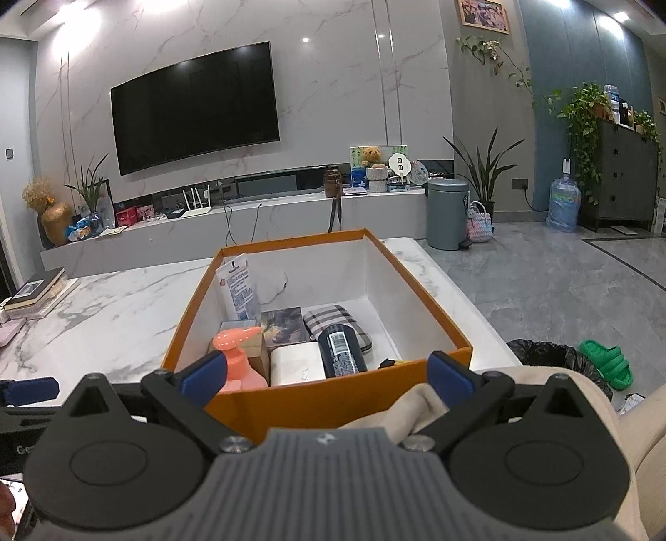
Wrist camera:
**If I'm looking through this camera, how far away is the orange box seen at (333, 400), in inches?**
7.6 inches

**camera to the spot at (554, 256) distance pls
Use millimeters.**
1514 millimeters

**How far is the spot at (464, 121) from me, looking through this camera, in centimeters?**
180.9 centimeters

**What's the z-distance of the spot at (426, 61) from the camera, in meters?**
1.646 meters

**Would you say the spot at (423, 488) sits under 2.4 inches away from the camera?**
Yes

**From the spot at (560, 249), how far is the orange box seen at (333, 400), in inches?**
81.2 inches

